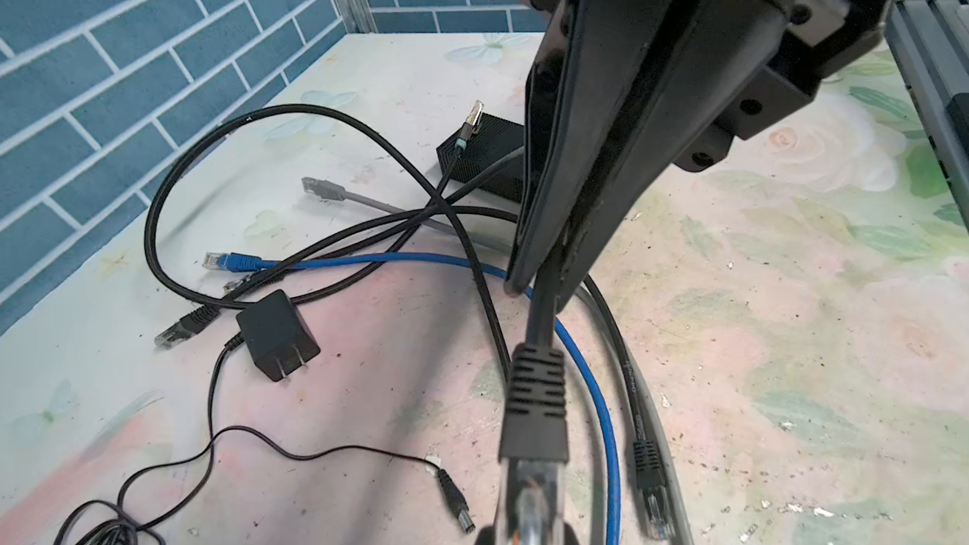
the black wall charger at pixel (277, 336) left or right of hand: left
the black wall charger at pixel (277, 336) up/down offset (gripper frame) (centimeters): 6.0 down
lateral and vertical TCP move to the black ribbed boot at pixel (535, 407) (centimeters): 0.3 right; 3.4 up
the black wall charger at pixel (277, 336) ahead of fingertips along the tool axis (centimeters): 18.1
